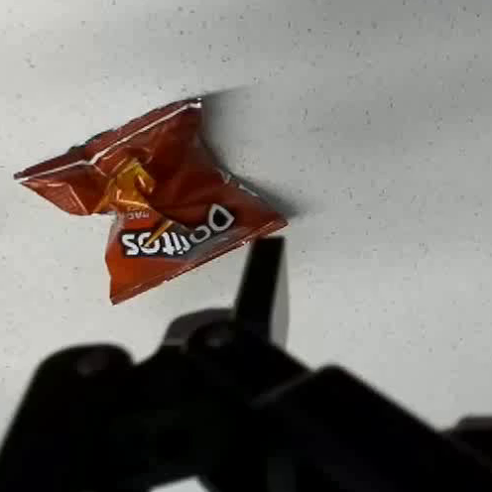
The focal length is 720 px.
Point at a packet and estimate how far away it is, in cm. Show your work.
Pixel: (143, 174)
Edge pixels: (117, 128), (183, 272)
Size in the image = √((183 - 117)² + (272 - 128)²) = 158 px
Real size ≈ 10.8 cm
Depth = focal length × real size / size in the image = 720 × 10.8 / 158 = 49.2 cm
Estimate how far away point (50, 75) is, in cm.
48.7
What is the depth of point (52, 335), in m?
0.577
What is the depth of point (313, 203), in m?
0.565
